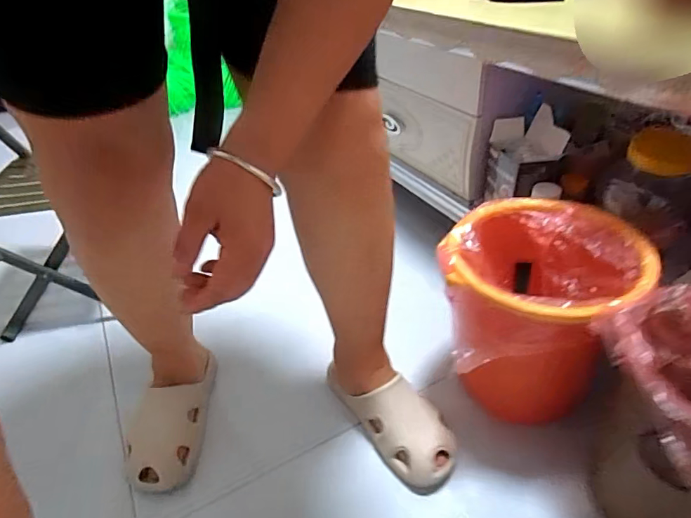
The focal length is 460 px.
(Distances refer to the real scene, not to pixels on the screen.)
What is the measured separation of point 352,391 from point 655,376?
14.80 inches

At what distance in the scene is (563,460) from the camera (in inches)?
24.67

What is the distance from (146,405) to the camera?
722mm

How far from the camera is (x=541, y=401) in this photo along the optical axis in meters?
0.698

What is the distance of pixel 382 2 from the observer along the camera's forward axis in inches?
14.51

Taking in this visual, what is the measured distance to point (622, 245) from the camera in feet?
2.025

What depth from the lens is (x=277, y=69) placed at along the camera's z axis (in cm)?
36.9

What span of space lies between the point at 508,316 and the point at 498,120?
469 mm

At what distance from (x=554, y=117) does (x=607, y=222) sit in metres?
0.260

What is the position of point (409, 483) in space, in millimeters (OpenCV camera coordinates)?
(88, 309, 632)

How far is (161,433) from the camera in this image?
2.239ft

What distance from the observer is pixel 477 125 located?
2.894 ft

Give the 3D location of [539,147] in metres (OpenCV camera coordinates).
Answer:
(0.349, -0.201, 0.827)

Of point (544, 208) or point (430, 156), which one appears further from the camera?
point (430, 156)

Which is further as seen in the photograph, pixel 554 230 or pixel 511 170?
pixel 511 170

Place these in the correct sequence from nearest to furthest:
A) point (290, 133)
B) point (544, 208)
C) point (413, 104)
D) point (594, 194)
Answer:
point (290, 133) < point (544, 208) < point (594, 194) < point (413, 104)

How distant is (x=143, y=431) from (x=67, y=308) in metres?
0.768

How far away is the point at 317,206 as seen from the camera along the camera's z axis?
486 millimetres

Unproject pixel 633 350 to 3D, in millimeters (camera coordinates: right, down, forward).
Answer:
(284, 90, 453)

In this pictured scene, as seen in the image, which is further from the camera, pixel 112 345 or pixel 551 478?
pixel 112 345

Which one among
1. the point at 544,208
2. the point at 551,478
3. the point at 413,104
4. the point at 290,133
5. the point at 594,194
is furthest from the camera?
the point at 413,104

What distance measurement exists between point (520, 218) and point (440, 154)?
31.3cm

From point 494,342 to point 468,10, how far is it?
31.38 inches
